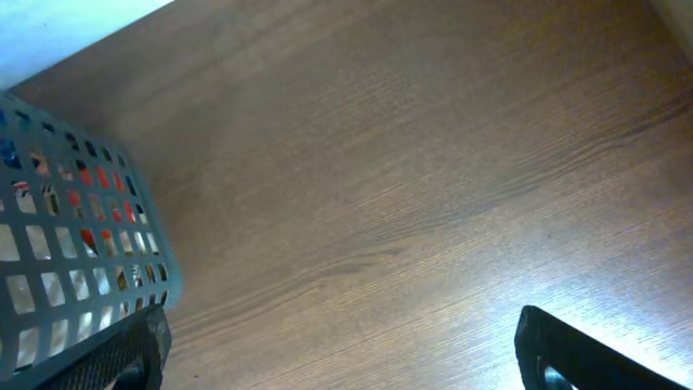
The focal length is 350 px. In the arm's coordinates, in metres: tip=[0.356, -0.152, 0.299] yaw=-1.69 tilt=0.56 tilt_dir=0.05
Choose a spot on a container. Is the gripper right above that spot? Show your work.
Container: at (65, 249)
Going straight down, the gripper lands at: (372, 258)
Gap right in the picture ~ -0.222 m
Gap up in the picture ~ 0.012 m
Picture right, in the arm's axes = (cos(yaw), sin(yaw)) = (cos(-1.69), sin(-1.69)) = (-0.119, -0.993)
Picture up, in the arm's axes = (-sin(yaw), cos(yaw)) = (0.993, -0.119)
Move = gap right * picture right + gap up * picture up = -0.222 * (-0.119, -0.993) + 0.012 * (0.993, -0.119) = (0.038, 0.219) m
New position = tip + move = (0.356, -0.152) + (0.038, 0.219) = (0.394, 0.067) m
Length of the move = sqrt(0.038**2 + 0.219**2) = 0.222 m
Lined up (within 0.02 m)? 0.222 >= 0.02, so no
